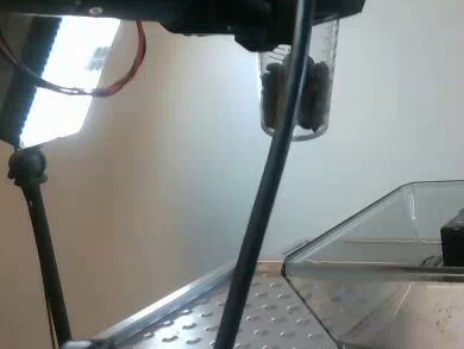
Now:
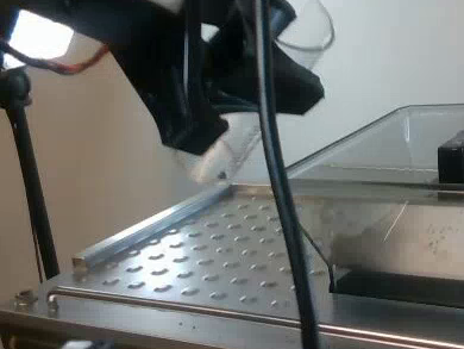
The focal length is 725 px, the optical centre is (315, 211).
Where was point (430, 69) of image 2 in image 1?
[434, 136]
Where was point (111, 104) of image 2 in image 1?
[123, 177]
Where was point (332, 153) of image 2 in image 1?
[339, 233]
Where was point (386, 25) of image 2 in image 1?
[390, 95]
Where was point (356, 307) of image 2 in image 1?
out of view
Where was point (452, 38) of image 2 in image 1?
[455, 105]
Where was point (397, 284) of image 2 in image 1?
out of view
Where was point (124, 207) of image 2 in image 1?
[136, 278]
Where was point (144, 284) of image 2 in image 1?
out of view
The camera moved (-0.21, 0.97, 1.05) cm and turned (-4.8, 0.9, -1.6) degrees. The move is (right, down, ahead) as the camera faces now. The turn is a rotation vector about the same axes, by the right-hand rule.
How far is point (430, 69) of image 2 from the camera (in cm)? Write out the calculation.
In image 1: (434, 136)
Lens distortion: small
With the camera's turn undone = (434, 136) rotated by (4.8, -0.9, 1.6) degrees = (427, 77)
Disparity in y = 77 − 69 = 8 px, too small to triangulate
Depth ≈ 115.9 cm
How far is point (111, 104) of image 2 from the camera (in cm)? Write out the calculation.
In image 1: (123, 177)
Lens distortion: small
With the camera's turn undone = (123, 177) rotated by (4.8, -0.9, 1.6) degrees = (111, 110)
Disparity in y = 110 − 104 = 6 px, too small to triangulate
Depth ≈ 148.4 cm
